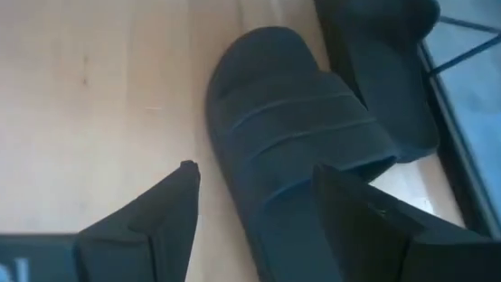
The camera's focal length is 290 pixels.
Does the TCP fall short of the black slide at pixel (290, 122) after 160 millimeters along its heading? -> no
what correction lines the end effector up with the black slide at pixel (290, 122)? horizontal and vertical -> right: 29 millimeters, up: 0 millimeters
